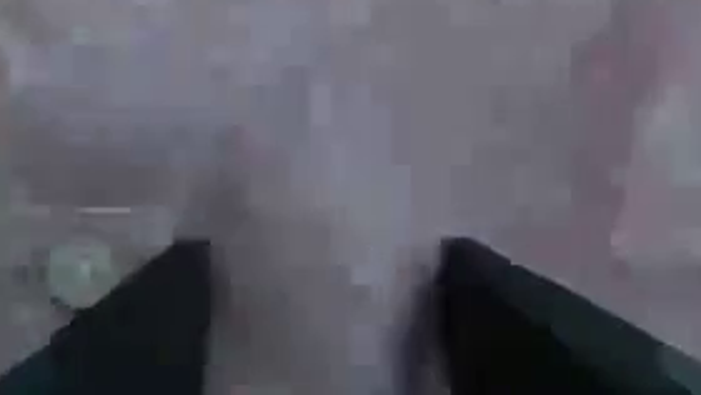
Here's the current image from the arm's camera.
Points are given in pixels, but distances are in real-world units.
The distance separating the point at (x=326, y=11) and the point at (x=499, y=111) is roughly 0.027 metres.
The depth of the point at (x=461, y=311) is 0.098 metres.
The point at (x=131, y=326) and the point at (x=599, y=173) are 0.068 metres apart.
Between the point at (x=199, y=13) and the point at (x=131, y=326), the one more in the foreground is the point at (x=131, y=326).
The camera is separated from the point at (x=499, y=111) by 0.110 metres.
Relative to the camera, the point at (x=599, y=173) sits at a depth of 0.114 metres.
